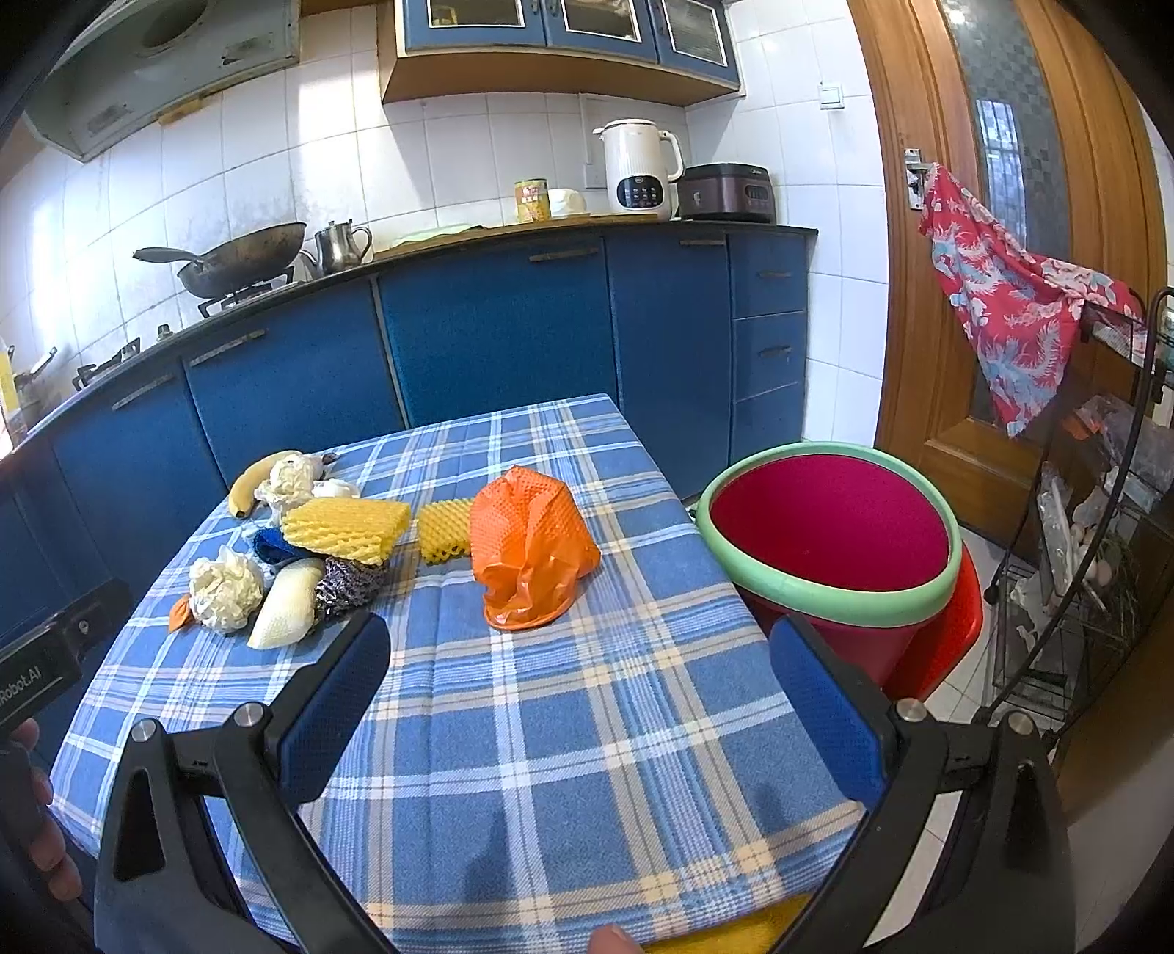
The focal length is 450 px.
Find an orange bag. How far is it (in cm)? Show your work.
Position in the image: (529, 545)
Edges: (471, 561), (588, 530)
Span in the image = √((588 − 471)² + (561 − 530)²) = 121 px
Actual span ≈ 7.7 cm
Depth = focal length × actual span ÷ span in the image = 450 × 7.7 ÷ 121 = 28.6 cm
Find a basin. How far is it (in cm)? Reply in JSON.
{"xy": [836, 551], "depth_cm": 45.5}
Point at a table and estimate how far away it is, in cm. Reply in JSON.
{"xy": [572, 740], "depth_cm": 18.7}
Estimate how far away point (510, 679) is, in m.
0.222
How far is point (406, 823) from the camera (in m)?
0.149
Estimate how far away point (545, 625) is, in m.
0.256
